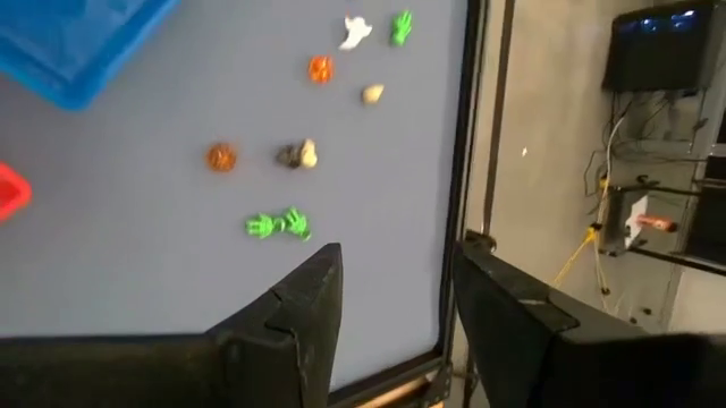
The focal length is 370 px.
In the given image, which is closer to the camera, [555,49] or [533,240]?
[555,49]

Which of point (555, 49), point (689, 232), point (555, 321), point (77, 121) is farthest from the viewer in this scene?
point (689, 232)

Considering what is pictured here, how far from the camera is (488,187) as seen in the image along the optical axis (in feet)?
6.072

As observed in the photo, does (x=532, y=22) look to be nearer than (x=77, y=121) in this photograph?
No

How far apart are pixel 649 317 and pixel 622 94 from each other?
7.685 ft

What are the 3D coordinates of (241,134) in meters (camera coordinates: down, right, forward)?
(-0.060, -0.102, 0.315)

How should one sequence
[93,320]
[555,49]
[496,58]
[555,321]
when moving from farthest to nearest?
[555,49], [496,58], [93,320], [555,321]

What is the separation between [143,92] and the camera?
0.882ft

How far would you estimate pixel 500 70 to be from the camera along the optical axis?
5.651 ft

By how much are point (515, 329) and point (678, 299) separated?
4.360m

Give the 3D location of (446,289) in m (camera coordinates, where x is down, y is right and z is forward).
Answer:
(0.117, 0.119, 0.506)

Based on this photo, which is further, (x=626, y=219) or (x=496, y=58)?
(x=626, y=219)

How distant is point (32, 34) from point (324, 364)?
28.3 cm

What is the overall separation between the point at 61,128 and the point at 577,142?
2.586m

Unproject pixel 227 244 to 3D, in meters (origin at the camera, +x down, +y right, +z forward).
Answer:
(0.035, -0.117, 0.326)

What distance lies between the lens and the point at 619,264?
116.78 inches

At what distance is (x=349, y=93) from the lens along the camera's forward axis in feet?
1.208

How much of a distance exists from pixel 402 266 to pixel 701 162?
9.976 feet

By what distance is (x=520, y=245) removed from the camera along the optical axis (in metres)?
2.134

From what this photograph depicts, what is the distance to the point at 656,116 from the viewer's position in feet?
8.179

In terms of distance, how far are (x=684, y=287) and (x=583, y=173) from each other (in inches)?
72.86

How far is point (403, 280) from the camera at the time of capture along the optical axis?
463 millimetres

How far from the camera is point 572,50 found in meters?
2.036
